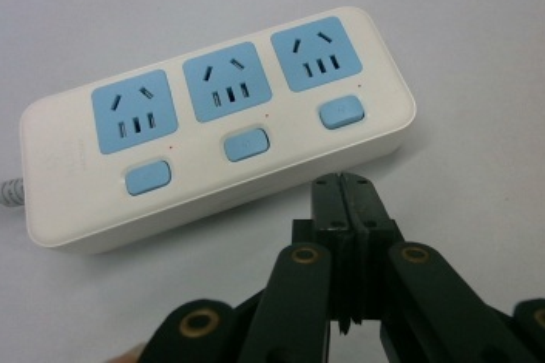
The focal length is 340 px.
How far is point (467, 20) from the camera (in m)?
0.20
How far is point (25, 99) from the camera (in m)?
0.18
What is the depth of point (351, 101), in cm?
14.3
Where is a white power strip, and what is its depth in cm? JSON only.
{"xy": [212, 127], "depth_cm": 14.2}
